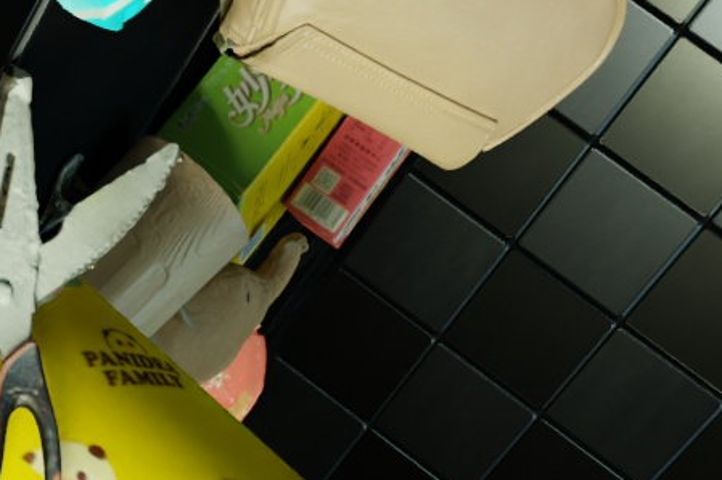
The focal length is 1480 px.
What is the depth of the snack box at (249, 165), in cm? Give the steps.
Edges: (334, 109), (238, 261)
Real span ≈ 11.8 cm
Span in pixels = √((334 - 238)² + (261 - 109)²) = 180 px
Distance from the camera = focal length × real span / span in pixels = 1480 × 11.8 / 180 = 97.0 cm
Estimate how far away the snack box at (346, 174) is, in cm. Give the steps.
Edges: (379, 132), (307, 230)
Real span ≈ 8.5 cm
Span in pixels = √((379 - 307)² + (230 - 132)²) = 122 px
Distance from the camera = focal length × real span / span in pixels = 1480 × 8.5 / 122 = 103.1 cm
